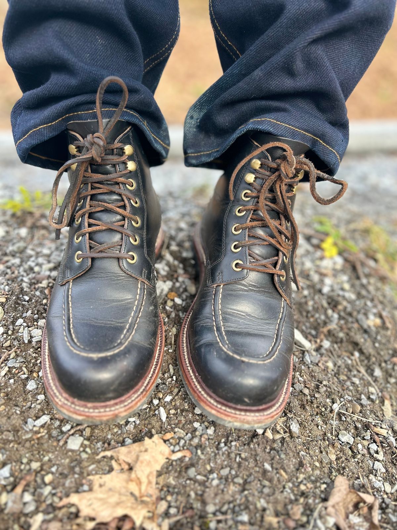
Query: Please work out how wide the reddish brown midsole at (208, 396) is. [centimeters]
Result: 10.0 centimeters
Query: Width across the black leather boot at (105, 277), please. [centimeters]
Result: 9.7 centimeters
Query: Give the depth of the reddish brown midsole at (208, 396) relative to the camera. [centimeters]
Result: 45.6 centimeters
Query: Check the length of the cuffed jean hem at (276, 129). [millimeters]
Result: 181 millimeters
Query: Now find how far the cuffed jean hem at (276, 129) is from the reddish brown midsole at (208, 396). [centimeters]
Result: 28.2 centimeters
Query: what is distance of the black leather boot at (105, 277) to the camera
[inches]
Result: 19.0 inches
